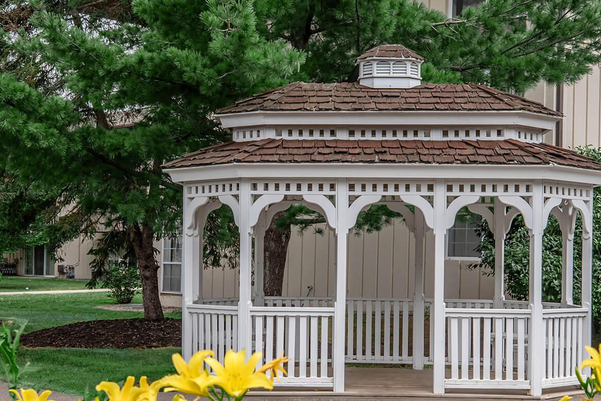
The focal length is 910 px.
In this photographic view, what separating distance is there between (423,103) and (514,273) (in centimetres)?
433

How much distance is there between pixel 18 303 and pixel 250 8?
16891 mm

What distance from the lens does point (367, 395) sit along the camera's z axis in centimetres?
954

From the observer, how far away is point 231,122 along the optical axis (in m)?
10.5

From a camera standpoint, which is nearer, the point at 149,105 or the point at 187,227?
the point at 187,227

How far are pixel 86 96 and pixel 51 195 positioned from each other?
5586 millimetres

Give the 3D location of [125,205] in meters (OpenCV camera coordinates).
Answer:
(-2.39, 0.07, 12.41)

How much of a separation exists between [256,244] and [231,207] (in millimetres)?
2390

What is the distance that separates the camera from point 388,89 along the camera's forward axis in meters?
10.7

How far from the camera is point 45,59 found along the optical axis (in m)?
12.4

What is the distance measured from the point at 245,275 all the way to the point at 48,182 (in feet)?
13.2

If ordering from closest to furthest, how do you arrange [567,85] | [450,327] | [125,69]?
[450,327] → [125,69] → [567,85]

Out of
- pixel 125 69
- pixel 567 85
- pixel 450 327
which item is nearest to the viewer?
pixel 450 327

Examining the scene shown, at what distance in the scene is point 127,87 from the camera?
11.4m

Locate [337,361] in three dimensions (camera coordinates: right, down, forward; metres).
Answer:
(0.39, 1.68, 9.40)

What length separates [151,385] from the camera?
2024mm

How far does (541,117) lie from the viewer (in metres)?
10.4

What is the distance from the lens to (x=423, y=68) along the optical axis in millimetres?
11976

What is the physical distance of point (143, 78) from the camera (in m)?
11.4

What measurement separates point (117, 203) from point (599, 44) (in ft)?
23.6

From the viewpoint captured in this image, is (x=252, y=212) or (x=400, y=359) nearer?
(x=252, y=212)

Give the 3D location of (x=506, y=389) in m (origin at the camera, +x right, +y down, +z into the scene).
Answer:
(2.25, 2.06, 9.75)

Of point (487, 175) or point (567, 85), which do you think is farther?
point (567, 85)
